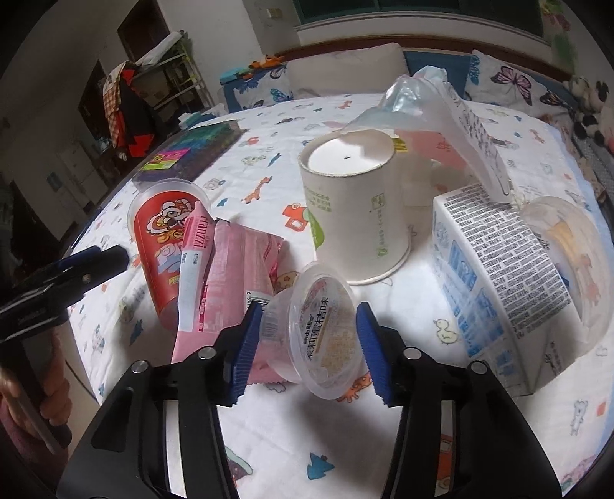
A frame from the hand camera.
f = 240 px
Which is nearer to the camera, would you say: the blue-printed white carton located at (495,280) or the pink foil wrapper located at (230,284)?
blue-printed white carton

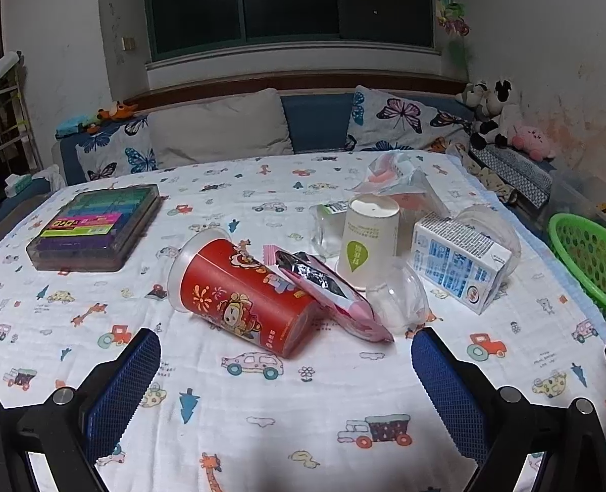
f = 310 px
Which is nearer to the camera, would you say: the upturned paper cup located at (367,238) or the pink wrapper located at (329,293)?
pink wrapper

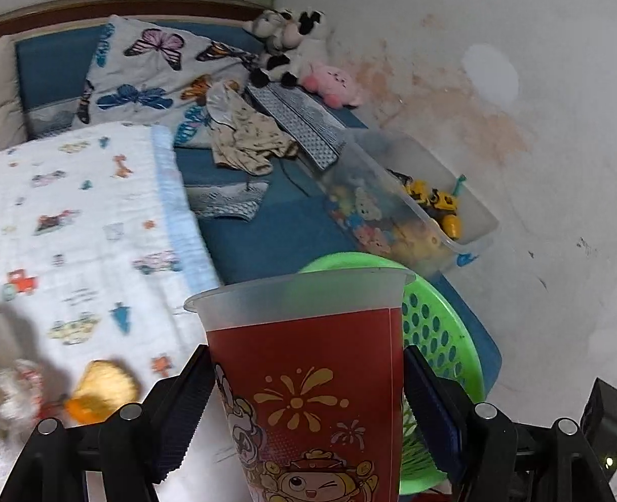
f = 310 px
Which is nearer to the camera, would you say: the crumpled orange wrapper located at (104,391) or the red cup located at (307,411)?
red cup

